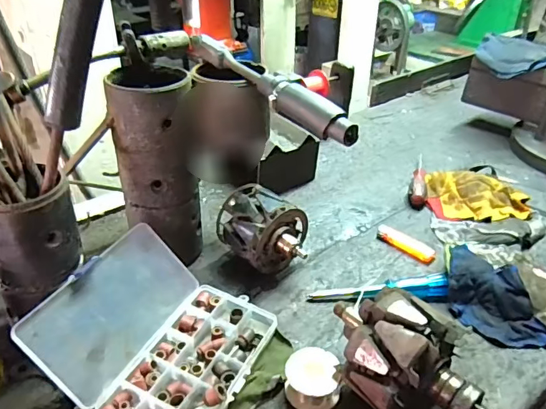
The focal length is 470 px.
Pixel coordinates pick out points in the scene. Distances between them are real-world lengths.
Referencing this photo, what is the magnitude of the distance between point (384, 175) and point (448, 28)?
135.4cm

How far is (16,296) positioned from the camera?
1.413ft

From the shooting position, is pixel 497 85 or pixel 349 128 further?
pixel 497 85

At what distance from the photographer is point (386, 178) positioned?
78.8 centimetres

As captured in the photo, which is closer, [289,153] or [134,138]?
[134,138]

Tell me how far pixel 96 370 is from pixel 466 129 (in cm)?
84.4

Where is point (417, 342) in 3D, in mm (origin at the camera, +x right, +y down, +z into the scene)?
(118, 113, 381)

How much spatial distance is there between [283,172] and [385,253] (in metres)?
0.200

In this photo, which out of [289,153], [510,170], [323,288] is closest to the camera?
[323,288]

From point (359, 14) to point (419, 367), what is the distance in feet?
2.971

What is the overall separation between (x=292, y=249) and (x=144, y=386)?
0.715 ft

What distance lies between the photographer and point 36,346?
0.406m

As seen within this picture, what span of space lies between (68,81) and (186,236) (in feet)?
0.788

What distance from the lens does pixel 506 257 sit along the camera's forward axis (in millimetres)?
607

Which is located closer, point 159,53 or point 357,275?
point 159,53

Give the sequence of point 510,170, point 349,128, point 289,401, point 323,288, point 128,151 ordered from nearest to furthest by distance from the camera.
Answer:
point 349,128
point 289,401
point 128,151
point 323,288
point 510,170

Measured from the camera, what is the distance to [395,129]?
0.960m

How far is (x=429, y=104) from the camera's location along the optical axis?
109.7 cm

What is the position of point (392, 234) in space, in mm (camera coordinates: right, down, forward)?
(164, 42, 639)

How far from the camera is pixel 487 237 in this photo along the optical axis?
2.085 feet

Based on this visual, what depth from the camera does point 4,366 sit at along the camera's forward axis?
44.8cm

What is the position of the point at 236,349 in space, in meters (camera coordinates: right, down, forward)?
(-0.036, 0.146, 0.469)

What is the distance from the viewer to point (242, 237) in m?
0.548
